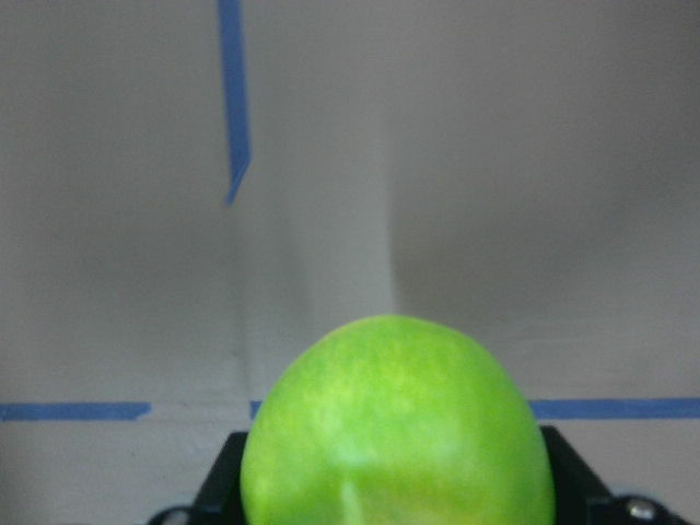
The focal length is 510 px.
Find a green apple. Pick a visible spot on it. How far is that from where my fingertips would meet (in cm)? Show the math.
Where the fingertips would meet: pixel (389, 445), depth ≈ 16.0 cm
Green apple: pixel (397, 423), depth ≈ 12.1 cm
Forward = object depth - fingertip depth = 12.1 - 16.0 = -3.9 cm
Right of the fingertips ≈ -0.1 cm
Down from the fingertips ≈ -1.9 cm
Total distance = sqrt(forward^2 + right^2 + down^2) = sqrt((-3.9)^2 + (-0.1)^2 + (-1.9)^2) = 4.3 cm
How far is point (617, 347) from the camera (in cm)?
21.8
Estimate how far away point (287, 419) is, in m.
0.129
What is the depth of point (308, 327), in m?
0.234
